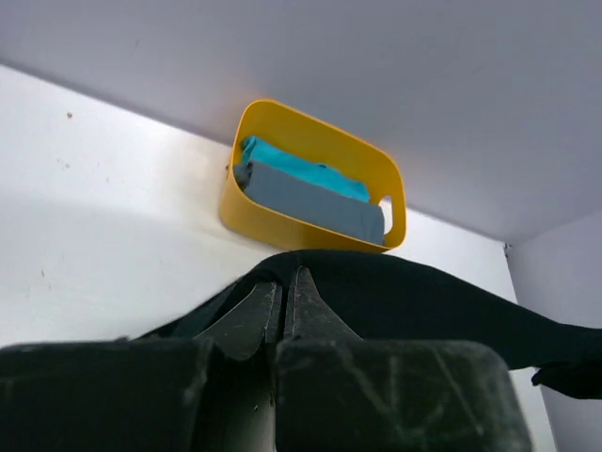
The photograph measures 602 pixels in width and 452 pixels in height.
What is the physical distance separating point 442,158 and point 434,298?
1.604 feet

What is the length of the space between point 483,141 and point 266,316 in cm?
67.4

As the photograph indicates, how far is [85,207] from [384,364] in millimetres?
558

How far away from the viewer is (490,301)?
296 mm

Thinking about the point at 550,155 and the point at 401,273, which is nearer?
the point at 401,273

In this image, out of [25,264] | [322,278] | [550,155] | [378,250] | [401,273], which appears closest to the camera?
[322,278]

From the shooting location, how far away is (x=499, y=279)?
35.13 inches

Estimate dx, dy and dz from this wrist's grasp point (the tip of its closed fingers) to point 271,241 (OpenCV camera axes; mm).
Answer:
(-46, 0, 448)

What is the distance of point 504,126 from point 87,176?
66.0cm

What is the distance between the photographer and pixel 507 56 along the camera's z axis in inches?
19.81

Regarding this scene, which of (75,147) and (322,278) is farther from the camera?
(75,147)

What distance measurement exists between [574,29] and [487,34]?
10.4 cm

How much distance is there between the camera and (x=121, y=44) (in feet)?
1.677

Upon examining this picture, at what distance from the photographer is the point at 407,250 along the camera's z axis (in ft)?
2.545

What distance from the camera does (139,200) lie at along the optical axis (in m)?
0.540

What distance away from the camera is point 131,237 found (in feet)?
1.678

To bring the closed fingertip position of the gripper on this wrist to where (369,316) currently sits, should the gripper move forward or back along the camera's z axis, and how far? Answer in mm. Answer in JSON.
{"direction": "forward", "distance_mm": 105}

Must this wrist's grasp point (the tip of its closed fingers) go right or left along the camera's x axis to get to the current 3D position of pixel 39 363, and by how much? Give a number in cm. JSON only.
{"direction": "left", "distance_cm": 1.8}

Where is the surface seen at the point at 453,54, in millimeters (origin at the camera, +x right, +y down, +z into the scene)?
(207, -244, 503)

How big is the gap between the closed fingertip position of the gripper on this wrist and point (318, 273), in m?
0.085

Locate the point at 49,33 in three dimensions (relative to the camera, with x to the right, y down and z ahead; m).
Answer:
(-0.349, -0.271, 0.500)

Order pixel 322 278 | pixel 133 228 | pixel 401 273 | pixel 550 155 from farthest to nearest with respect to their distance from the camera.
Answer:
pixel 550 155 > pixel 133 228 > pixel 401 273 > pixel 322 278

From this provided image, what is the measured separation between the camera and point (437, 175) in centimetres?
74.2

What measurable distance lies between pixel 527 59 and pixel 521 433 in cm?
61.3

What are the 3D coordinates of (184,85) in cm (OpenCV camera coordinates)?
(-18.4, -22.6, 56.8)

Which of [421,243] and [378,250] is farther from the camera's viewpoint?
[421,243]

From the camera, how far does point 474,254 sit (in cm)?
88.3
